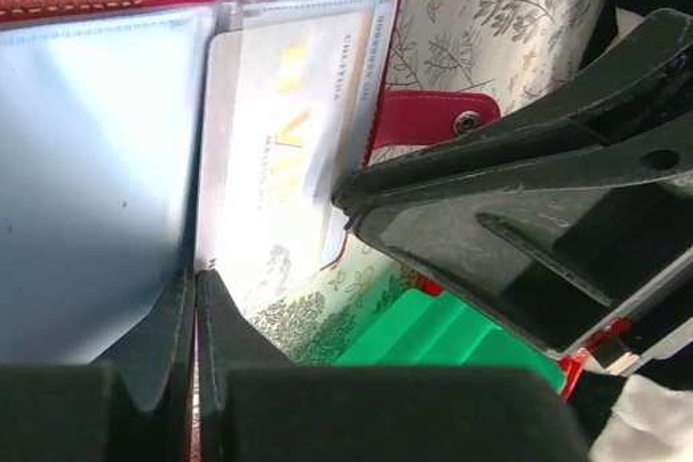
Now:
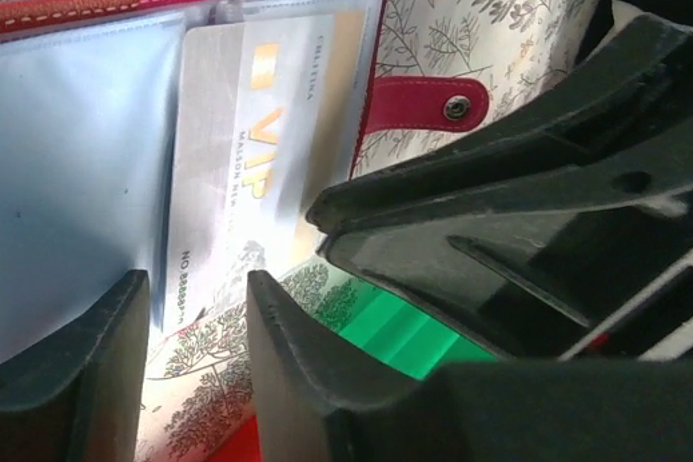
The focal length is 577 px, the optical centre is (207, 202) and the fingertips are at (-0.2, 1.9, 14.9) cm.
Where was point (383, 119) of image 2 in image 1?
[392, 134]
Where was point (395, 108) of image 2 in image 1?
[404, 124]
